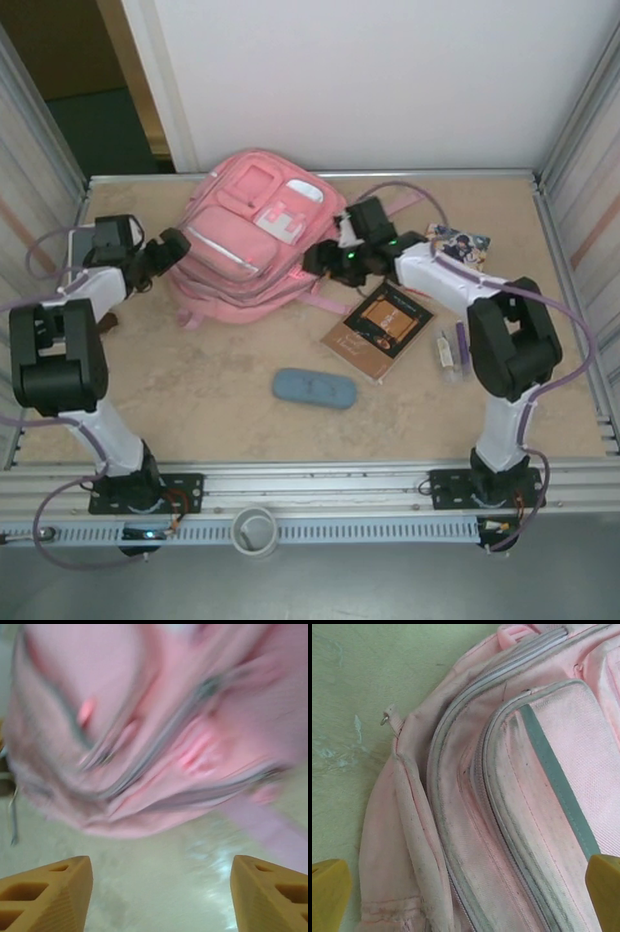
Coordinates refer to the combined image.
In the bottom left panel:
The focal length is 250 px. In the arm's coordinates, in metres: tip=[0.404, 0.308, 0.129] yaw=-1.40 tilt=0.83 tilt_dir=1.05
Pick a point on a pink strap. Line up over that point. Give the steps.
Pink strap: pixel (290, 836)
Spot straight below the gripper: (264, 830)
Gap right in the image ~ 0.017 m
Gap up in the image ~ -0.002 m
Image right, in the arm's axes = (cos(yaw), sin(yaw)) = (cos(-1.40), sin(-1.40)) = (0.170, -0.985)
Image up, in the arm's axes = (-sin(yaw), cos(yaw)) = (0.985, 0.170)
Move = gap right * image right + gap up * image up = 0.017 * (0.170, -0.985) + (-0.002) * (0.985, 0.170) = (0.001, -0.017) m
Goal = tip + move = (0.404, 0.308) + (0.001, -0.017) = (0.405, 0.291) m
Length of the move = sqrt(0.001**2 + (-0.017)**2) = 0.017 m
Lined up before the move (within 0.02 m)? 0.017 < 0.02, so yes
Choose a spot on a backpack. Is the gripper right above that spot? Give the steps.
Backpack: pixel (169, 720)
Spot straight below the gripper: (264, 830)
Gap right in the image ~ -0.046 m
Gap up in the image ~ 0.077 m
Image right, in the arm's axes = (cos(yaw), sin(yaw)) = (cos(-1.40), sin(-1.40)) = (0.170, -0.985)
Image up, in the arm's axes = (-sin(yaw), cos(yaw)) = (0.985, 0.170)
Move = gap right * image right + gap up * image up = -0.046 * (0.170, -0.985) + 0.077 * (0.985, 0.170) = (0.068, 0.058) m
Goal = tip + move = (0.404, 0.308) + (0.068, 0.058) = (0.472, 0.366) m
Length of the move = sqrt(0.068**2 + 0.058**2) = 0.089 m
Lined up (within 0.02 m)? 0.089 >= 0.02, so no
